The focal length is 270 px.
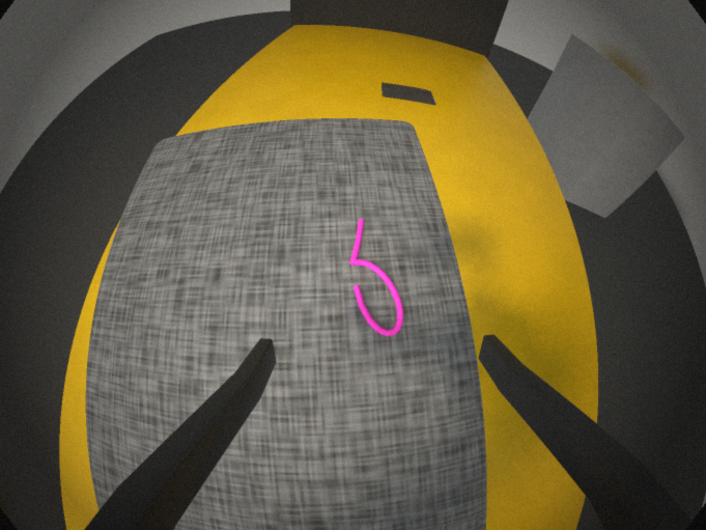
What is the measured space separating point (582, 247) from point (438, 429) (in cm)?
147.6

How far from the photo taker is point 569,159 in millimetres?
1091

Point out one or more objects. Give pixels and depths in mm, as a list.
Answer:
- card [407, 93]: 357 mm

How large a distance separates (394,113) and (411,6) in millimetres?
509

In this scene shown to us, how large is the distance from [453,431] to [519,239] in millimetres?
205

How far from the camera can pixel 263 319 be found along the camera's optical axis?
0.20m

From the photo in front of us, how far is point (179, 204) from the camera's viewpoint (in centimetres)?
23.8

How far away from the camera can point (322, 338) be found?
19.4 cm

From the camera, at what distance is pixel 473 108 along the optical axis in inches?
14.28

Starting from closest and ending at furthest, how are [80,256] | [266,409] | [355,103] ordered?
[266,409]
[355,103]
[80,256]

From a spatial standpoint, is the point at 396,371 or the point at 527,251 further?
the point at 527,251

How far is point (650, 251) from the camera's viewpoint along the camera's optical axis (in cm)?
114.3

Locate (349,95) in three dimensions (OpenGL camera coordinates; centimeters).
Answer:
(-0.4, 25.1, -34.1)

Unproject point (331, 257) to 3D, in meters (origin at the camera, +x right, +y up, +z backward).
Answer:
(-0.018, 0.006, -0.223)

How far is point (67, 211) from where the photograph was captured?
933mm

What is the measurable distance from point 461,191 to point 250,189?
0.742 feet

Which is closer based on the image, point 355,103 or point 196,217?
point 196,217

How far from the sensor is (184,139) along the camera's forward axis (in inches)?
11.24
